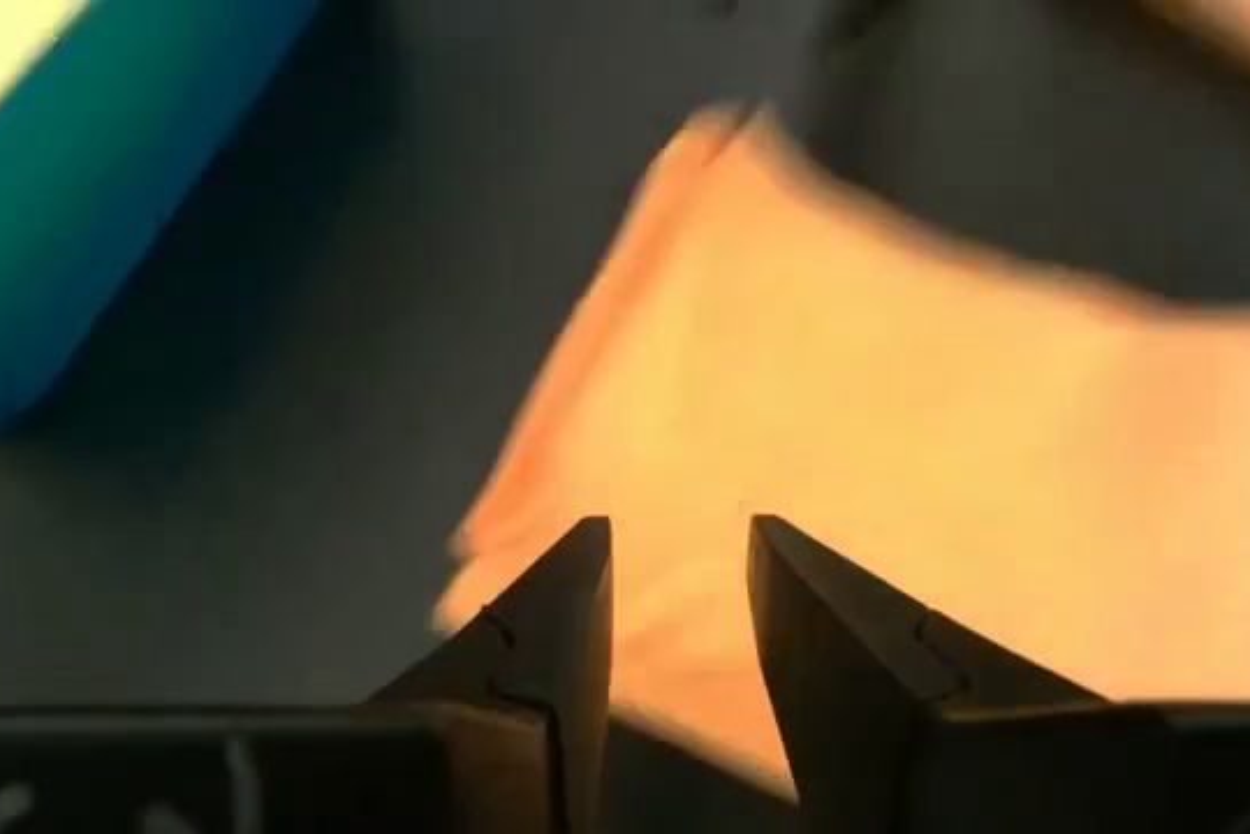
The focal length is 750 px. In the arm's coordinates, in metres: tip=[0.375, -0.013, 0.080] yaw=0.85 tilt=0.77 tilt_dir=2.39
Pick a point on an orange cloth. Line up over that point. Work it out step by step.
Orange cloth: at (1042, 439)
Where the gripper would land: (646, 642)
Error right in the image ≈ 0.110 m
Error up in the image ≈ 0.053 m
Image right, in the arm's axes = (cos(yaw), sin(yaw)) = (cos(0.85), sin(0.85)) = (0.660, 0.751)
Image up, in the arm's axes = (-sin(yaw), cos(yaw)) = (-0.751, 0.660)
Move = error right × image right + error up × image up = 0.110 × (0.660, 0.751) + 0.053 × (-0.751, 0.660) = (0.033, 0.118) m
New position = tip + move = (0.375, -0.013) + (0.033, 0.118) = (0.408, 0.105) m
Distance to move = √(0.033² + 0.118²) = 0.123 m
Lined up before the move (within 0.02 m)? 0.123 ≥ 0.02, so no
